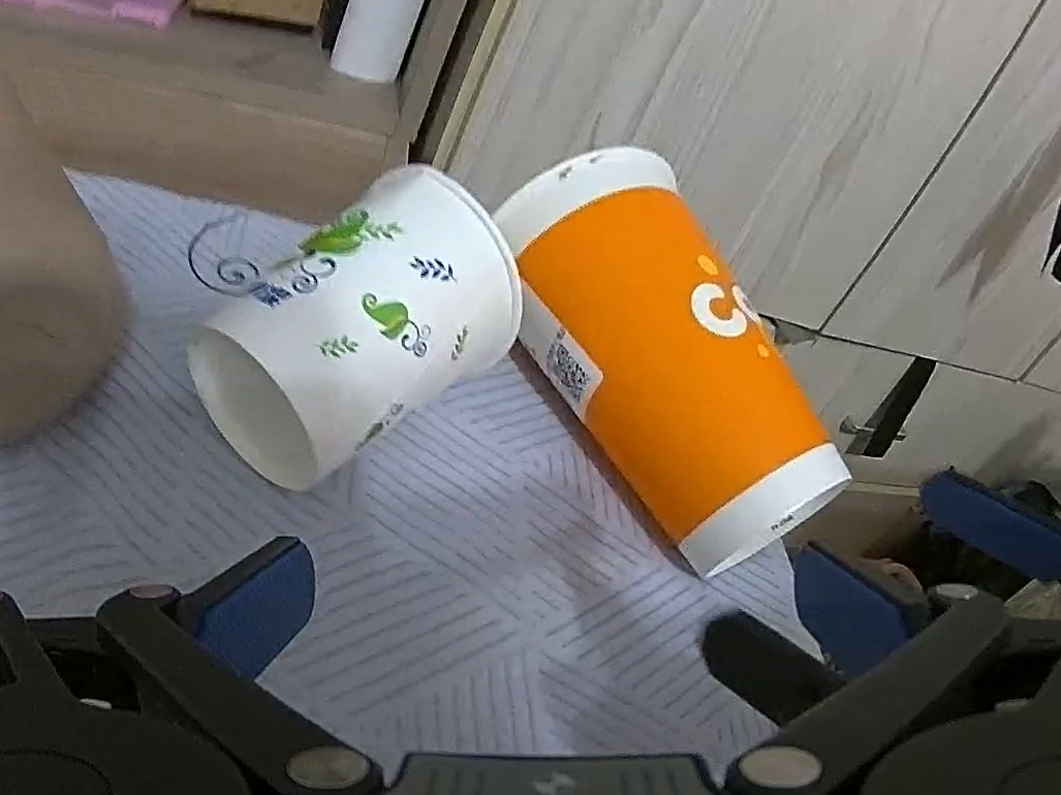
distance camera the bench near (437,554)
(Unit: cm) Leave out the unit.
21.3
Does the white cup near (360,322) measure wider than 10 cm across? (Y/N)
N
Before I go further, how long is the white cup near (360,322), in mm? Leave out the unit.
99
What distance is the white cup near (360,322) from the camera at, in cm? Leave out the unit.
18.7
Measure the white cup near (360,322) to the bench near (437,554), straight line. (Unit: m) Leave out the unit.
0.071
